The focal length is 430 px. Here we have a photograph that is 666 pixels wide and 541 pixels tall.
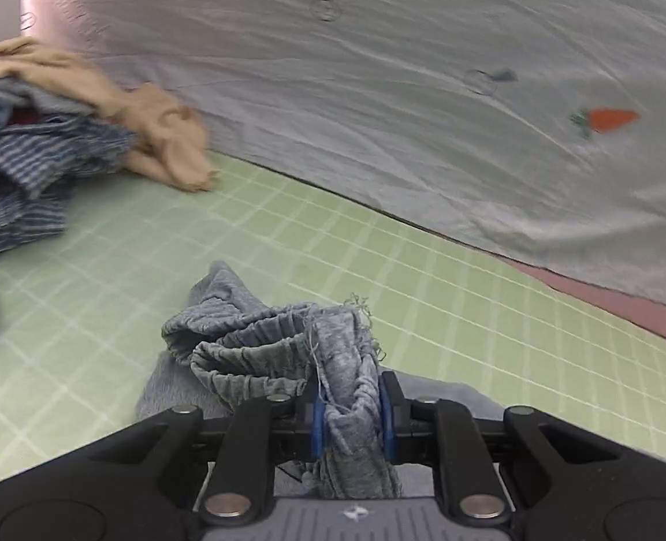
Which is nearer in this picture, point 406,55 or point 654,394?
point 654,394

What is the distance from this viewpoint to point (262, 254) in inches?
15.18

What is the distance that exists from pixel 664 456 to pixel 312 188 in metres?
0.476

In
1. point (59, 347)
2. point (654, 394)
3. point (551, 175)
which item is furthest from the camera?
point (551, 175)

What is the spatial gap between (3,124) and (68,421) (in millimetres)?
261

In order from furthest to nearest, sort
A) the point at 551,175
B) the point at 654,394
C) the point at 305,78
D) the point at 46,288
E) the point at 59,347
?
the point at 305,78 → the point at 551,175 → the point at 654,394 → the point at 46,288 → the point at 59,347

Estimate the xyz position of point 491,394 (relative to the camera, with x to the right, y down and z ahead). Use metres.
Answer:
(0.121, 0.095, 0.306)

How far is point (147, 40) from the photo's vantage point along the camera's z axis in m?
0.521

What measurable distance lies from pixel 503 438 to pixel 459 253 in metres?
0.389

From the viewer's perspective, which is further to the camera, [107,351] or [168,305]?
[168,305]

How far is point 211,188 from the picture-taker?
1.508ft

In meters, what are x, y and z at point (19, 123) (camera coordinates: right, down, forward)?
(-0.287, -0.135, 0.299)

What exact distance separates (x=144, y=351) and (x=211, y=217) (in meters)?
0.177

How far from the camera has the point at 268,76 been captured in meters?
0.498

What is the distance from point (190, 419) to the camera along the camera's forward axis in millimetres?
90

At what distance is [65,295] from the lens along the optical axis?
292 mm

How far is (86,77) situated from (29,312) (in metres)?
0.243

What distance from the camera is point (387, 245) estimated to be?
1.451 ft

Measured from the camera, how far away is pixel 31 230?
1.054 feet

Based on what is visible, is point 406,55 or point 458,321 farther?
point 406,55

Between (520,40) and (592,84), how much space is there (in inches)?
3.40

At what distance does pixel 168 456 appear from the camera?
7.3 centimetres

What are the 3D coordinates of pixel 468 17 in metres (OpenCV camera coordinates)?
(0.135, -0.261, 0.370)
